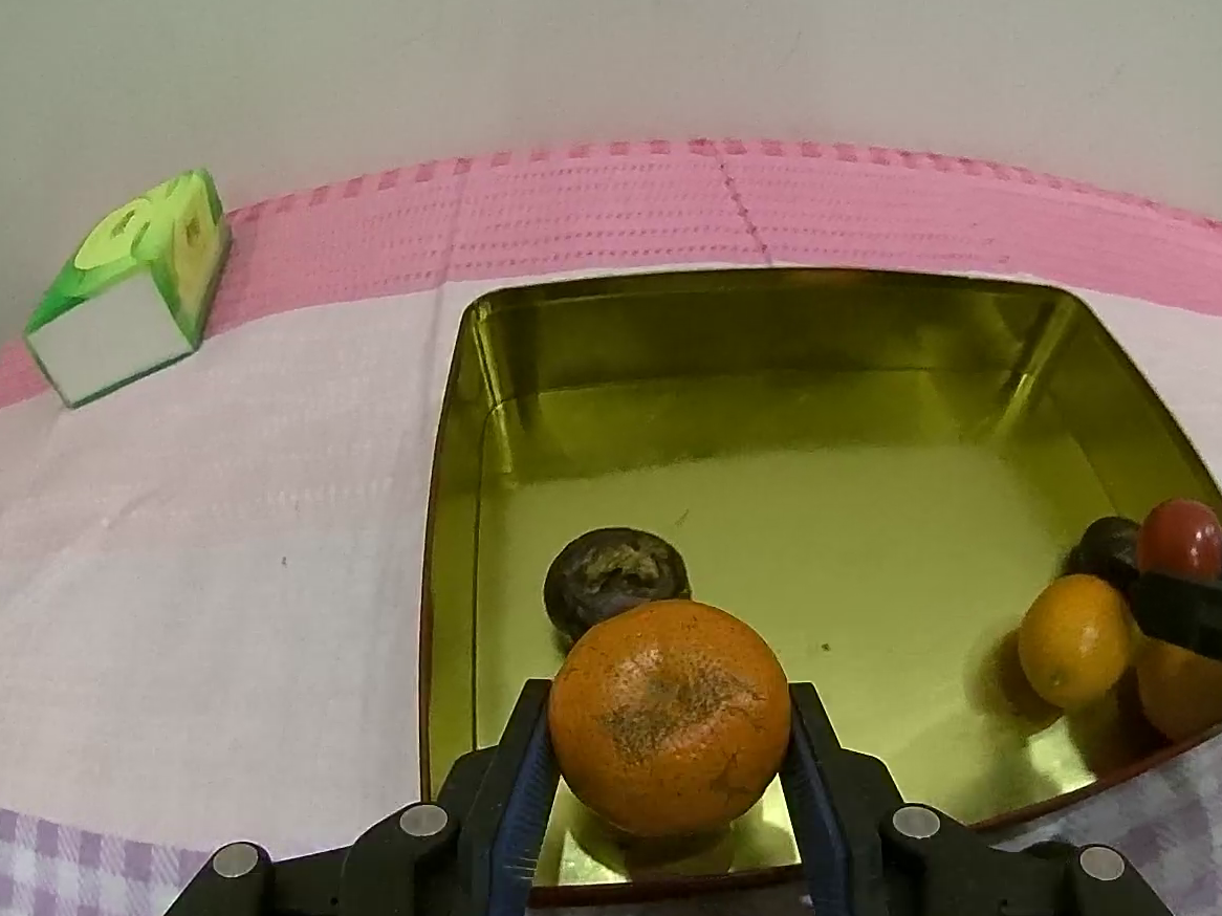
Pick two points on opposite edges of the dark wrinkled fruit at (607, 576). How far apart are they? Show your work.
Actual span ≈ 3.7 cm
Edges: (544, 601), (675, 550)
Span in pixels = √((675 - 544)² + (601 - 550)²) = 141 px
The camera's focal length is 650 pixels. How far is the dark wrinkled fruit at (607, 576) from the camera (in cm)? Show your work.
Distance = focal length · actual span / span in pixels = 650 · 3.7 / 141 = 17.1 cm
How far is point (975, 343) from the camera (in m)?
0.24
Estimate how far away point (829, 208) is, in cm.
33.4
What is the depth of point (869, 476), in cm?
21.6
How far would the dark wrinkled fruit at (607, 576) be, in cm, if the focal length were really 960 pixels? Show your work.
Distance = focal length · actual span / span in pixels = 960 · 3.7 / 141 = 25.2 cm
